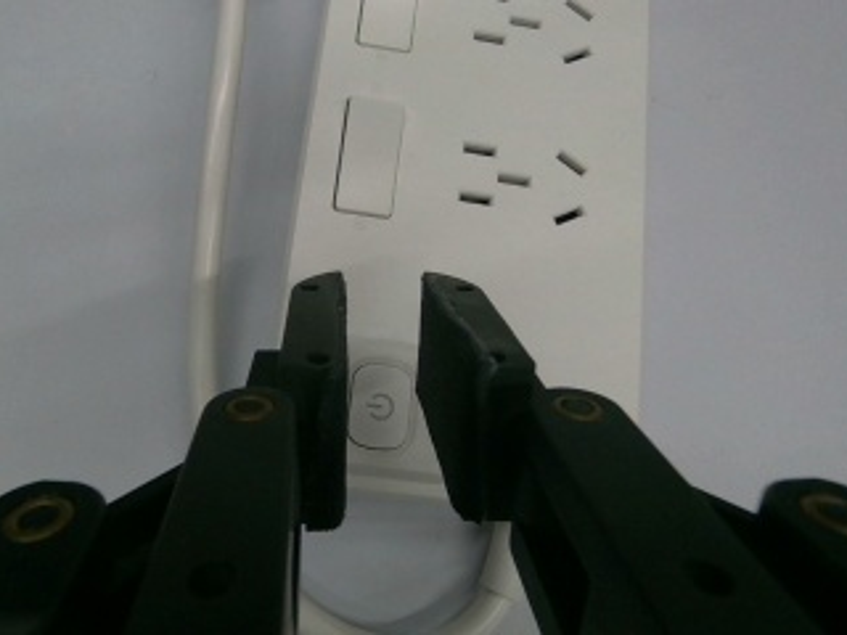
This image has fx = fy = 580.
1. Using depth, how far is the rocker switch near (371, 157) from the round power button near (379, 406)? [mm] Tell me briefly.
Approximately 58 millimetres.
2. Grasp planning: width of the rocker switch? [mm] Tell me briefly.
Best guess: 14 millimetres.
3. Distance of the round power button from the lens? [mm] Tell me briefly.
It's roughly 123 millimetres from the lens.
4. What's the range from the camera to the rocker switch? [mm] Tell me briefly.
It's about 136 millimetres away.
